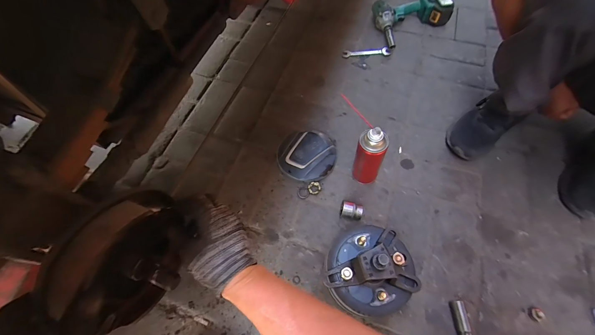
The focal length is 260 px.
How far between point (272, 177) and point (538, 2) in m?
0.578

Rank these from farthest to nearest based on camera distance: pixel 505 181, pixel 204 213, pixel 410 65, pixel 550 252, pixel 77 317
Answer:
1. pixel 410 65
2. pixel 505 181
3. pixel 550 252
4. pixel 204 213
5. pixel 77 317

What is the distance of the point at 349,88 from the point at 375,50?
7.68 inches

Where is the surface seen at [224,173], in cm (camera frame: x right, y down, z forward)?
(-18.7, 1.6, 66.1)

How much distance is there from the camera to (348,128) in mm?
699

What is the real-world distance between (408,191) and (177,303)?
0.560m

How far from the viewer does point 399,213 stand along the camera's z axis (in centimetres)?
59.1

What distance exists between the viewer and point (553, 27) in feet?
1.282

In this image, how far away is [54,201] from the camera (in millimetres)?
283

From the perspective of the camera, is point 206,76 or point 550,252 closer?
point 550,252

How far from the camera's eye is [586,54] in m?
0.428

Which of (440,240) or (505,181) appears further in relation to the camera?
(505,181)

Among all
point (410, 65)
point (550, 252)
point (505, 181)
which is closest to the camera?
point (550, 252)

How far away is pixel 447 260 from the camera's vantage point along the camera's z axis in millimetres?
537

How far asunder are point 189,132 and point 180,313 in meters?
0.450

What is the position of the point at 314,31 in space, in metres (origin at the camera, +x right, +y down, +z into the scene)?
(0.061, -0.478, 0.903)

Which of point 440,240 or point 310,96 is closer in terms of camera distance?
point 440,240

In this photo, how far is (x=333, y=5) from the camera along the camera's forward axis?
95.9 cm

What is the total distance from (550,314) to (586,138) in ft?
1.391

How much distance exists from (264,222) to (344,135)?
0.307m

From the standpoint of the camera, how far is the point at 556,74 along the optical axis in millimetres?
485

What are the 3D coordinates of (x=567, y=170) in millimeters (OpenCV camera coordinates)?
(633, 7, 603)

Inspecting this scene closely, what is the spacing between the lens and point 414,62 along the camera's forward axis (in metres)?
0.822
